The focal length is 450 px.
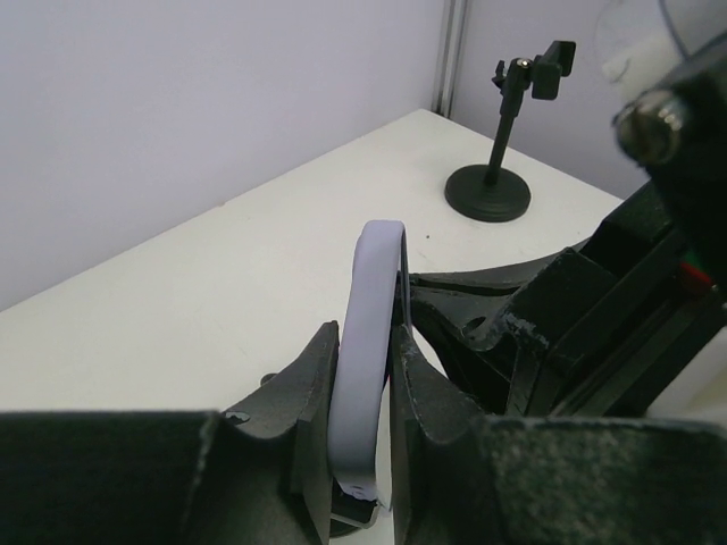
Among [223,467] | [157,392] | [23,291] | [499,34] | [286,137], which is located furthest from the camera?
[499,34]

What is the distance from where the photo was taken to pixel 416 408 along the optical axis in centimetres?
7.8

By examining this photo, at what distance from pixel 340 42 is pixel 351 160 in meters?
0.156

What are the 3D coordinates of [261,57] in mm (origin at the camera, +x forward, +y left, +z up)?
(519, 122, 261)

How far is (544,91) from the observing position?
17.66 inches

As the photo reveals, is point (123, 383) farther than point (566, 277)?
Yes

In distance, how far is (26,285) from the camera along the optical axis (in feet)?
1.546

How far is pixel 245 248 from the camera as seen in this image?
532 millimetres

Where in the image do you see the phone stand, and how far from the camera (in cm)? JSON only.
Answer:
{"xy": [369, 328], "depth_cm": 11.3}

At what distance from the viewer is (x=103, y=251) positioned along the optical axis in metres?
0.512

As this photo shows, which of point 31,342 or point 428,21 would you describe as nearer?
point 31,342

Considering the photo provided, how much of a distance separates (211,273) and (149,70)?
0.216 m

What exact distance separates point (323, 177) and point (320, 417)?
0.582m

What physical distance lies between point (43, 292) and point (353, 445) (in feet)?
1.711

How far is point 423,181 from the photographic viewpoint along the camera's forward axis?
62.7 cm

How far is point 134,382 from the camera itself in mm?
411

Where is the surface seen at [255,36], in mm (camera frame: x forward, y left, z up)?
(500, 125, 275)

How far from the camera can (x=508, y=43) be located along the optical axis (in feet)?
2.180
